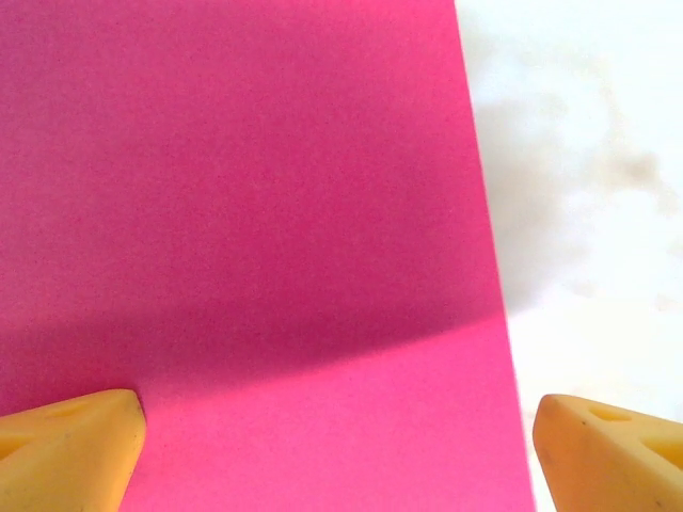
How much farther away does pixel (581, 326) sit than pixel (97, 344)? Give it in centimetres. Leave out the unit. 3.7
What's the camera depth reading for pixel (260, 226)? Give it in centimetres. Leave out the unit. 9.2
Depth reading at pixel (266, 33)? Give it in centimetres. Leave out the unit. 8.4
